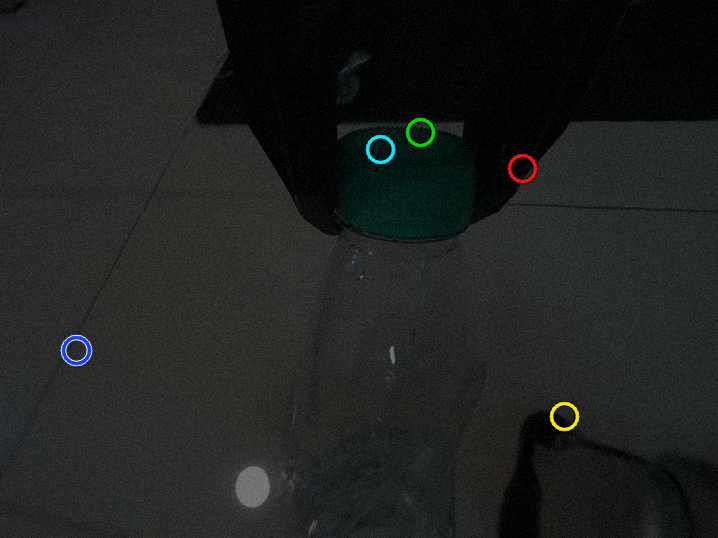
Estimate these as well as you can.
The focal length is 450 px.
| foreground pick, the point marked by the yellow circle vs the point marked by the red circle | The point marked by the red circle |
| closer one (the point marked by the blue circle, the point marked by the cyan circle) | The point marked by the cyan circle |
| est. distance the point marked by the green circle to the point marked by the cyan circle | 13 millimetres |
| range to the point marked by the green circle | 93 millimetres |
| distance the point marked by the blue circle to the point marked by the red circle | 834 millimetres |
